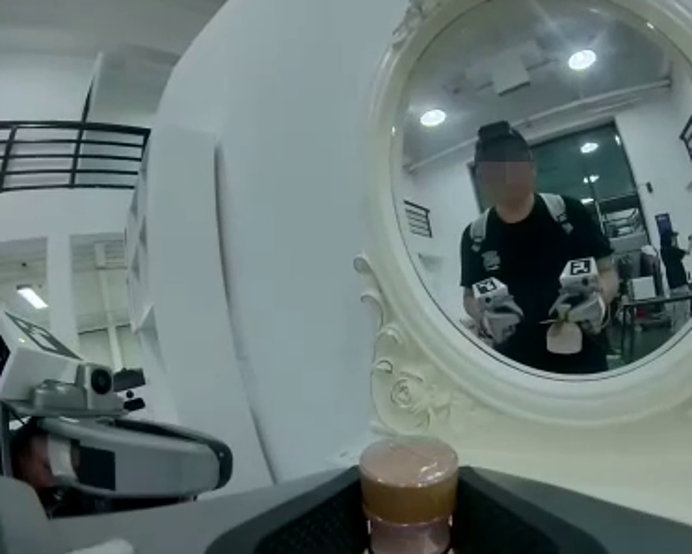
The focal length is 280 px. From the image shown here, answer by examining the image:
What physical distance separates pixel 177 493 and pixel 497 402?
0.33 metres

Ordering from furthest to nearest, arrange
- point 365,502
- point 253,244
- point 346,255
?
1. point 253,244
2. point 346,255
3. point 365,502

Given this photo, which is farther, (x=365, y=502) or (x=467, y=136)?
(x=467, y=136)

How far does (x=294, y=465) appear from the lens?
0.77 meters

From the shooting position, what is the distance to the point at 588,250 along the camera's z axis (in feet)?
0.84

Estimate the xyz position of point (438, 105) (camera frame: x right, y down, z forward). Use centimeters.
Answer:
(12.6, -27.0, 39.9)

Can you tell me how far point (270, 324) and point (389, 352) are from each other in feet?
1.49

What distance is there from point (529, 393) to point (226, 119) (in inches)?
50.63

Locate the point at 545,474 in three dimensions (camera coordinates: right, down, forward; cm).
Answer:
(21.8, 22.1, 21.2)

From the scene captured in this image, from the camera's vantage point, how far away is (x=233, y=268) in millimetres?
965

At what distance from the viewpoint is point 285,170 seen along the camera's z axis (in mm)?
720

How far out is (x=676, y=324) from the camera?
170 mm

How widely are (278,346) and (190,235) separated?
20.51 inches

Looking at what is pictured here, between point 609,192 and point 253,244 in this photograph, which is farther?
point 253,244

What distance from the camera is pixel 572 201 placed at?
27.2 cm

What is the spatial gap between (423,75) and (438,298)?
361 millimetres

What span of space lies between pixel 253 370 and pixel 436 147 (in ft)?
2.69

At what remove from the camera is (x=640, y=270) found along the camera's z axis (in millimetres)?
208

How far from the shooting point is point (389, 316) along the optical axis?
1.397ft

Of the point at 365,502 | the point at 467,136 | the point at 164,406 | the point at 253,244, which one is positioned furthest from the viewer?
the point at 164,406

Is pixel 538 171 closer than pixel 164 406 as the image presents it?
Yes

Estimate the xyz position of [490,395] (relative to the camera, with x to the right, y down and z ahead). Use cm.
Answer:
(17.6, 14.5, 29.6)

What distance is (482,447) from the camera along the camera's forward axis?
1.004 ft
